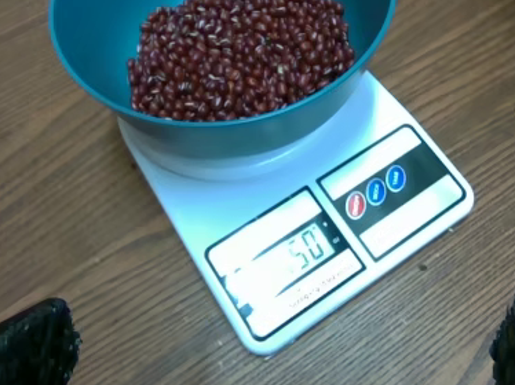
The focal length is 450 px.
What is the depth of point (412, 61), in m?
0.318
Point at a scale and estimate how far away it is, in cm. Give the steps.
Location: (300, 219)
Opposite edges: (184, 245), (405, 111)
Size in pixels = sqrt((405 - 184)^2 + (245 - 111)^2) = 258 px
True size ≈ 15.1 cm
Depth = focal length * true size / size in pixels = 450 * 15.1 / 258 = 26.3 cm
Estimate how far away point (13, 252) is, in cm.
26.4
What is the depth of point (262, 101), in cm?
23.9
